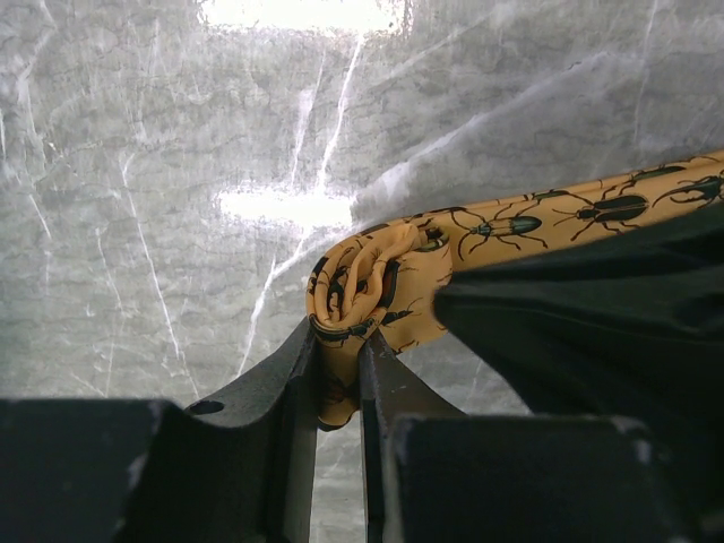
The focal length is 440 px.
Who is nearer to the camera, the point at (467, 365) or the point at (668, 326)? the point at (668, 326)
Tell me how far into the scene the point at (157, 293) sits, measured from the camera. 207mm
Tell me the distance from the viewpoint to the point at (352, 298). 136mm
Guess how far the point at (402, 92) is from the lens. 157mm
